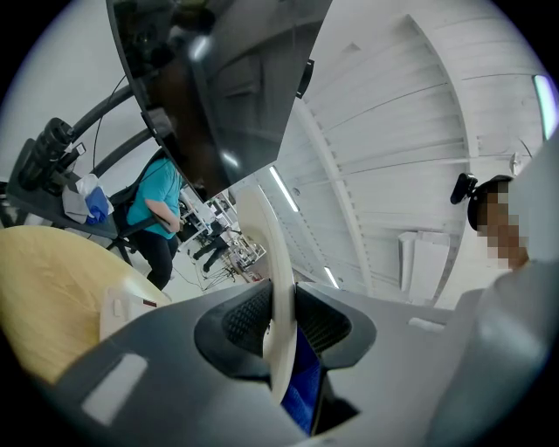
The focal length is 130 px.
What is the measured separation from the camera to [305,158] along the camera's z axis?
244.3cm

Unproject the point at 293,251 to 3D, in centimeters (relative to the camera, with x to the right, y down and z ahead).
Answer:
(48.5, 132.8, 523.2)

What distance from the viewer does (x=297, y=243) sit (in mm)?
5080

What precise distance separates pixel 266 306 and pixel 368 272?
3739 millimetres

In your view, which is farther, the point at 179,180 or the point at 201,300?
the point at 179,180

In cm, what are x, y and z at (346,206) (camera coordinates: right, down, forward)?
(113.6, -22.2, 215.4)

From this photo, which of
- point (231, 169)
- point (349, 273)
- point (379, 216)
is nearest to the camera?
point (231, 169)

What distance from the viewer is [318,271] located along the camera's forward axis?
5207mm

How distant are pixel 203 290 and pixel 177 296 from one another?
0.74 metres

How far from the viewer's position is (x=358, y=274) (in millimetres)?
3314

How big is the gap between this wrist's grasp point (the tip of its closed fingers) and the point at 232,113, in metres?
0.65

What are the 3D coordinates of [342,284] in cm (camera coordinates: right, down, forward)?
(225.2, 237.9, 427.1)

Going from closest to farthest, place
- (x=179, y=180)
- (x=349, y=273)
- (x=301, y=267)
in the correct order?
(x=179, y=180) < (x=349, y=273) < (x=301, y=267)

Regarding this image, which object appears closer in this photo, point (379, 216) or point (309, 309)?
point (309, 309)

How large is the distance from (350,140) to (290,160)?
1424mm

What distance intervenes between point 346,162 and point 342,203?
0.69 m

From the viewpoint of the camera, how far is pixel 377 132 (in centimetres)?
125.0

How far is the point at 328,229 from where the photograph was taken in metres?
3.23

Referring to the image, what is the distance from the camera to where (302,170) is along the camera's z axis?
8.849 feet

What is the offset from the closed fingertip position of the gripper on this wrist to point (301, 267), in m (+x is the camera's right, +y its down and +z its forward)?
(0.878, 2.024, 5.301)

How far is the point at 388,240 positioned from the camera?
2.02 metres

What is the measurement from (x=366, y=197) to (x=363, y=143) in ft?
2.86

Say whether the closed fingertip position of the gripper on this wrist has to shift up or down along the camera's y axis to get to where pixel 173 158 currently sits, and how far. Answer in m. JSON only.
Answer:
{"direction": "up", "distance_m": 0.308}

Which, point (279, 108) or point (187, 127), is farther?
point (279, 108)

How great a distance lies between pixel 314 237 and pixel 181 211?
3470 millimetres

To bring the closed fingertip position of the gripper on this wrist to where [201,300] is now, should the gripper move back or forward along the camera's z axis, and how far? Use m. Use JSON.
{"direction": "back", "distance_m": 0.044}

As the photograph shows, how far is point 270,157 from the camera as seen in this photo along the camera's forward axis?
1003 mm
